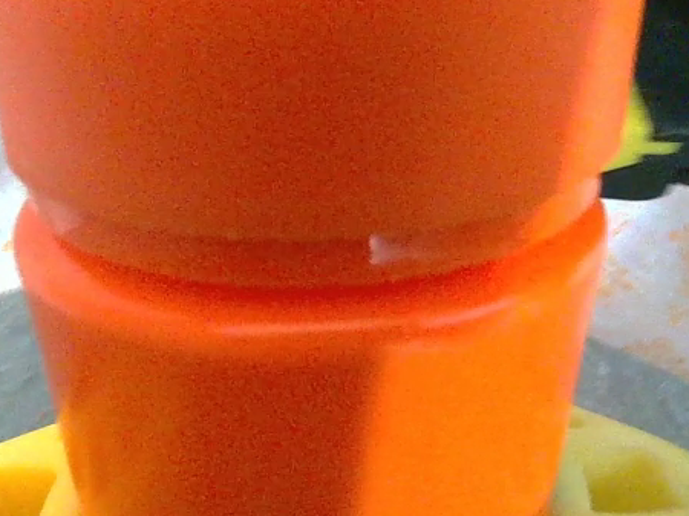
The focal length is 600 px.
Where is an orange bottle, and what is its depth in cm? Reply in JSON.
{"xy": [311, 153], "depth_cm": 4.1}
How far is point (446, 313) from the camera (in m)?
0.046
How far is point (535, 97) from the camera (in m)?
0.042
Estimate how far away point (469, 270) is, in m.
0.049
